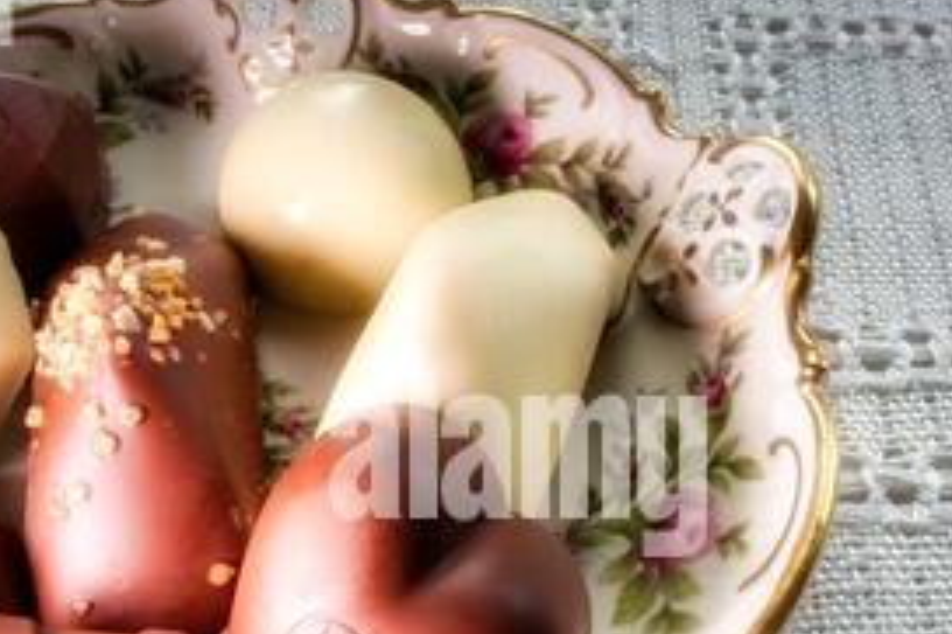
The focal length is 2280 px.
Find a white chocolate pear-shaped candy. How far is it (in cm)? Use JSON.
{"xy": [491, 331], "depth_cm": 21.9}
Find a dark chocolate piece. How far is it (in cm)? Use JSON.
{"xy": [145, 432], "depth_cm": 21.3}
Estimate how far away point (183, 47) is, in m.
0.253
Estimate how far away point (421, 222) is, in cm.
23.2
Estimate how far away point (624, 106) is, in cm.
24.1
